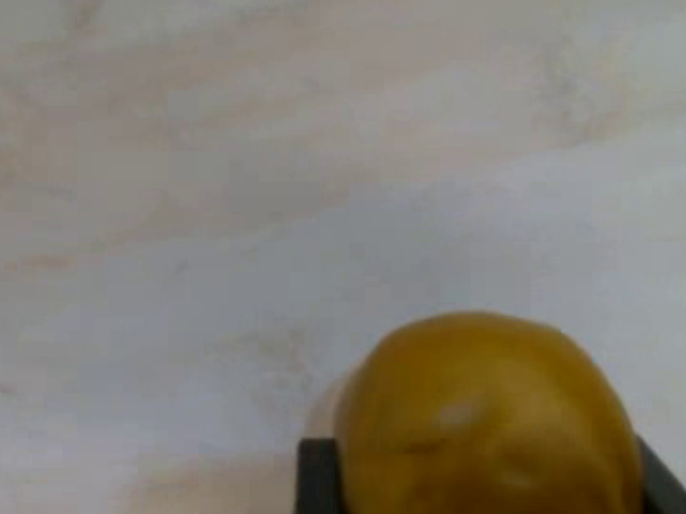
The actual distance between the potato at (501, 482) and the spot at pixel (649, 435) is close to 11.0 cm.
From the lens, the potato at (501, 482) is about 15.1 cm away.
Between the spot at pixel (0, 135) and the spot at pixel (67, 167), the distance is 1.8 cm.
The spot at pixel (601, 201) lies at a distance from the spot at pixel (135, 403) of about 11.4 cm.
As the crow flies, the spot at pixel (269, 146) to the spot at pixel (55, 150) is 5.1 cm.
